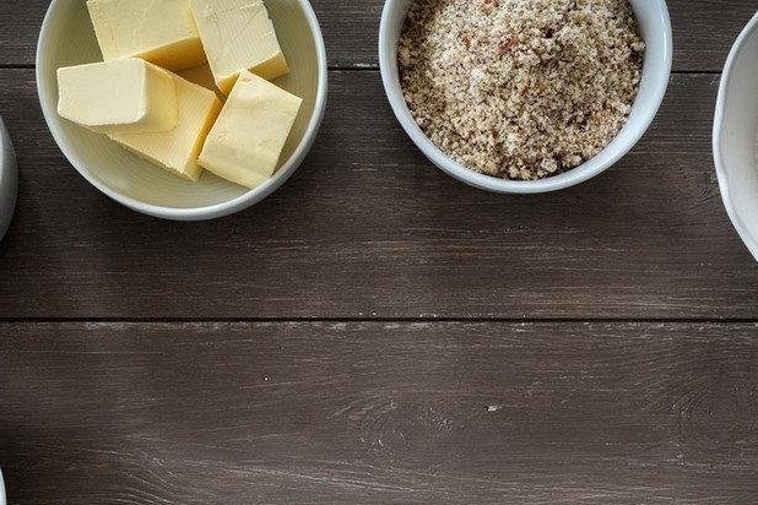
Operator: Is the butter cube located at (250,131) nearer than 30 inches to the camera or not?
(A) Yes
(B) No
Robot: A
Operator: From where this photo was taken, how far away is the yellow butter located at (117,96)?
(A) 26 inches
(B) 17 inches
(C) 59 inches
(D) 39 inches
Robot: B
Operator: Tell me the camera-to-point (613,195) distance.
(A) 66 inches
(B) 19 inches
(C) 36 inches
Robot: B
